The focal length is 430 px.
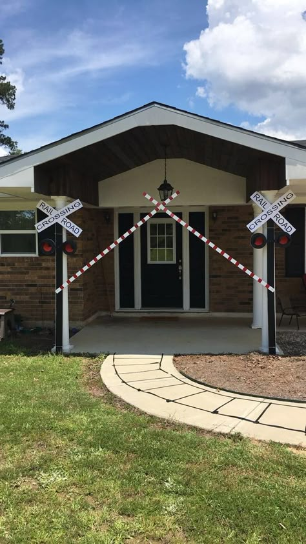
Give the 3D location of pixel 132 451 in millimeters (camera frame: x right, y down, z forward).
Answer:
(-161, 1376, 3330)

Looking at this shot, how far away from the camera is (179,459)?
3193mm

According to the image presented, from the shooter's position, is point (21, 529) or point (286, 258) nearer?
point (21, 529)

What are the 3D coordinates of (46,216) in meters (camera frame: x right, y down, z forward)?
(-2.04, -1.06, 8.33)

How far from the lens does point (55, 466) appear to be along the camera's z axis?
10.2 feet

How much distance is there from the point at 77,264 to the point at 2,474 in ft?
17.8

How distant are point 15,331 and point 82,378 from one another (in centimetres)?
302

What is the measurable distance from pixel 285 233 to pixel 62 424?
3810 millimetres

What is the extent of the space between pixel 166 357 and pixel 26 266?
3.87m

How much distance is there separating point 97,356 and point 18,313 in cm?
301

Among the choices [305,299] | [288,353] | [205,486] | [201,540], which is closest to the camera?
[201,540]

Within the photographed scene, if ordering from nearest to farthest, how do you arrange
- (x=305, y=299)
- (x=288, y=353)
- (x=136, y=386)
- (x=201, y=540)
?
(x=201, y=540) < (x=136, y=386) < (x=288, y=353) < (x=305, y=299)

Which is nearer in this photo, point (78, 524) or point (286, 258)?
point (78, 524)

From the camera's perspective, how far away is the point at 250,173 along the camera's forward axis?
6891 mm

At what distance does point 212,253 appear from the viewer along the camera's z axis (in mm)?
9102

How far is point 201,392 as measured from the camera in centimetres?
459

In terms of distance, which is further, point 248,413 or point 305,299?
point 305,299

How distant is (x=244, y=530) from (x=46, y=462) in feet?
4.88

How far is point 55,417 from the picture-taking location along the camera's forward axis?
13.0 feet

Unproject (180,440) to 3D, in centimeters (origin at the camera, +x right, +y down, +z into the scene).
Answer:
(22, 135, 348)

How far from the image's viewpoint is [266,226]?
603cm

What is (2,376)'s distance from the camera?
17.3ft

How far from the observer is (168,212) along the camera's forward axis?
5852 mm
